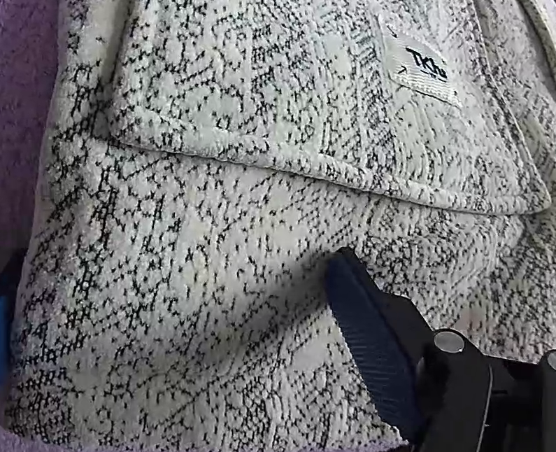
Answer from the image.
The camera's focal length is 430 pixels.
- Does the speckled white-and-black fleece jacket at (258, 113) or point (435, 224) sit farther from the camera? Tell me briefly.
- Probably point (435, 224).
- Tell me which of the small white woven label at (426, 68) and point (254, 182) is more distant from the lens. Answer in a sentence.
- The small white woven label at (426, 68) is the farther one.
- From this vantage point, how far off is point (350, 306)? Answer in a sentence.
- The camera is 10.4 cm from point (350, 306).
- distance from point (159, 43) to the speckled white-and-black fleece jacket at (258, 113)? Answer in a sentence.
- I'd say 2.9 cm.
